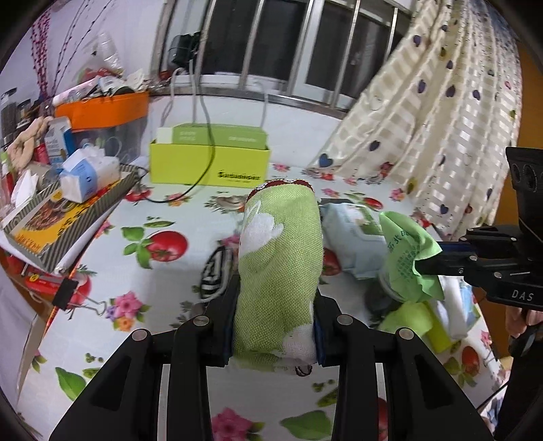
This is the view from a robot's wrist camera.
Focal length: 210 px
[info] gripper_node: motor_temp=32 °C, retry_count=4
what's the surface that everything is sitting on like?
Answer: it's a table with a white covering printed with flowers, fruit and green leaves.
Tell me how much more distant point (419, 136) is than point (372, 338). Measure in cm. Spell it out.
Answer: forty-five centimetres
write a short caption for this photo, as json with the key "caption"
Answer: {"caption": "a robot gripper over a cluttered table by a window"}
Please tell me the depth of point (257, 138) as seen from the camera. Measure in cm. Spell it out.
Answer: forty-one centimetres
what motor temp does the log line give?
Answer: the log gives a motor temp of 32 °c.
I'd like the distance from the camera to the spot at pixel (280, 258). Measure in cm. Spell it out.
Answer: nine centimetres
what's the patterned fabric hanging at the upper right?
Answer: a curtain
